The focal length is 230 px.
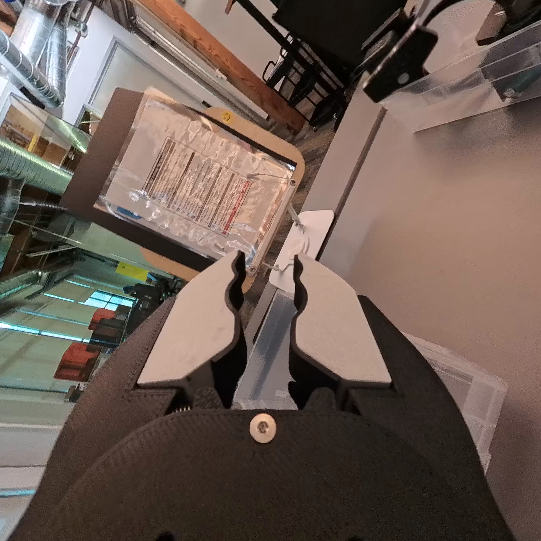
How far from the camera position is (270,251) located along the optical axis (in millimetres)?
2325

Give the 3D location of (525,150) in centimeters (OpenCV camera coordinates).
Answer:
(31.0, -14.7, 27.7)

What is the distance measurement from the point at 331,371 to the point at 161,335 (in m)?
0.056

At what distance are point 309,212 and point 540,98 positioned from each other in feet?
1.358

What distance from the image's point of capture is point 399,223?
381mm

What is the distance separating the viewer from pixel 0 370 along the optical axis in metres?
3.145

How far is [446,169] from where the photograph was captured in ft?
1.147

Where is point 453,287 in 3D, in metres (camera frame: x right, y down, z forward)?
(0.228, 0.022, 0.283)

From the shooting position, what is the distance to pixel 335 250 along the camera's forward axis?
1.593 ft

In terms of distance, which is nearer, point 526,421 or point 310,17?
point 526,421

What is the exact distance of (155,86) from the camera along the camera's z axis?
331.8 cm

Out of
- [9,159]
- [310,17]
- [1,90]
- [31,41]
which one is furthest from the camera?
[9,159]

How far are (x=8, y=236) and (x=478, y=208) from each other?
4.927m

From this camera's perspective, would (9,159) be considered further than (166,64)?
No

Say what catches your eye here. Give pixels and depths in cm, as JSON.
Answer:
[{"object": "framed sign", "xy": [204, 187], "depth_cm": 44.6}, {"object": "grey table", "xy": [439, 234], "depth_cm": 32.2}]

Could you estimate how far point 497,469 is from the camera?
203mm

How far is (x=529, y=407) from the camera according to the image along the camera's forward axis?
202mm

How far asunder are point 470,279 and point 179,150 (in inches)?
19.86
